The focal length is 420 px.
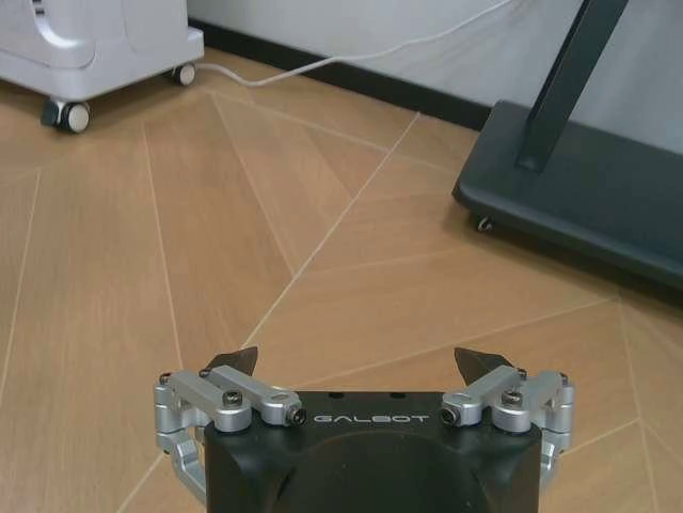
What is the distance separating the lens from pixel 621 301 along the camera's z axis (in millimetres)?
569

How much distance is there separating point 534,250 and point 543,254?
1.5 centimetres

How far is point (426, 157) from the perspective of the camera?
2.652ft

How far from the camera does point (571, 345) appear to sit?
1.620ft

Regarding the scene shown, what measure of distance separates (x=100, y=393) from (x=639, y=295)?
2.224 ft

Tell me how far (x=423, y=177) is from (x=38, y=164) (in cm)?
60.2

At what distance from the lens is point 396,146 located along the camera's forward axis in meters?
0.820

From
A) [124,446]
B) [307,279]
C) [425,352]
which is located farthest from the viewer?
[307,279]

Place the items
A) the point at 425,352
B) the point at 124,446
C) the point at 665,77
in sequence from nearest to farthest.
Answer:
the point at 124,446 → the point at 425,352 → the point at 665,77

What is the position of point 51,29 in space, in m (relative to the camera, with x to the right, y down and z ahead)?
(-0.393, -0.321, 0.570)

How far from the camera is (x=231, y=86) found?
920 millimetres

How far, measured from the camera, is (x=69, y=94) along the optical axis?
2.039 feet

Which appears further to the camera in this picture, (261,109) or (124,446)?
(261,109)

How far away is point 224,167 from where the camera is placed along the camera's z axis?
0.668 meters

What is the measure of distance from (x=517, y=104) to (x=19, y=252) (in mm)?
886

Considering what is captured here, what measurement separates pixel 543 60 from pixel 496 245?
45.7 cm

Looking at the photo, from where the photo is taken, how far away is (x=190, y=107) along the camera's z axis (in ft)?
2.663

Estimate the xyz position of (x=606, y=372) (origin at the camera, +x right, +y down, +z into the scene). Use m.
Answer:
(0.308, 0.126, 0.472)

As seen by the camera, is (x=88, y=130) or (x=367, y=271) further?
(x=88, y=130)

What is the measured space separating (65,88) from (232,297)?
0.438 meters

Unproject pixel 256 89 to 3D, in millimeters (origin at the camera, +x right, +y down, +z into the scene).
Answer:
(-177, -383, 925)

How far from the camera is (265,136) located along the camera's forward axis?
0.768 meters
